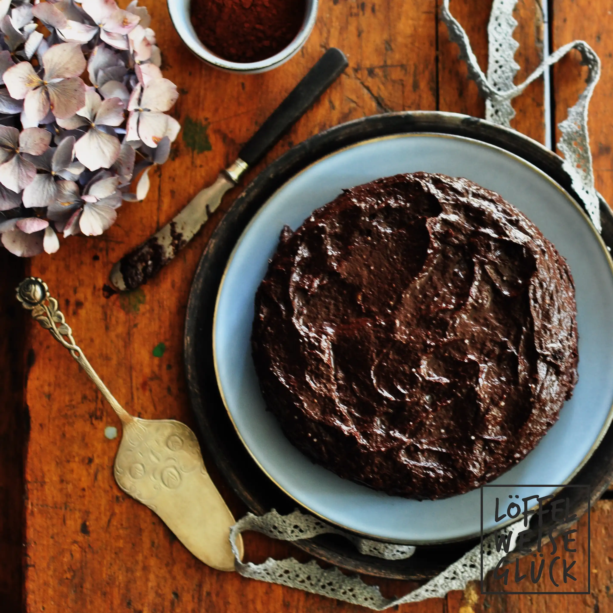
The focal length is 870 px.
Question: Report the point-to-point distance between the round cake at (415, 334) and the black knife handle at (295, 105). Reply in plain English.
Answer: 18 centimetres or so.

Question: What's the range from the camera to the black knife handle at (295, 105)? Reply in plain English.
Answer: Approximately 58 centimetres.

Question: i need the depth for the butter knife
Reply in plain English.
Answer: I'd say 58 centimetres.

Question: How much distance separates the camera from the spot at pixel (168, 237)? Reply in plain English.
Answer: It's 58 centimetres away.

Question: Estimate depth: the round cake at (415, 334). Reply in plain English.
Answer: Somewhere near 52 centimetres.

Question: Along the viewing direction, how far away is the brass cake server? Reply in plain English.
Answer: Looks like 57 centimetres.

